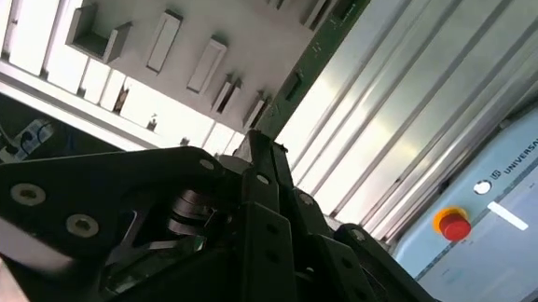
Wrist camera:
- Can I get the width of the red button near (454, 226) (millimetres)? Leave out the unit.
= 29
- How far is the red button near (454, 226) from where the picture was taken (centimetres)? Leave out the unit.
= 39.2
